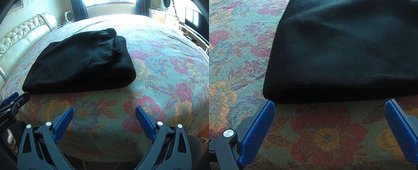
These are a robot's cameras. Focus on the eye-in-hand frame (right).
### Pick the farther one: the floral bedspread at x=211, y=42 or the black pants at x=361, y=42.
The floral bedspread

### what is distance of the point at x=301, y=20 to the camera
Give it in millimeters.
178 mm

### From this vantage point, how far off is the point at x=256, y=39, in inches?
9.5 in

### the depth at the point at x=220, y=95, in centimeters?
18.2 cm

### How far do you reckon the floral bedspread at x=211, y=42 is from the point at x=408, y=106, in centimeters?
34.7 cm

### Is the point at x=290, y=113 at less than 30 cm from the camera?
Yes

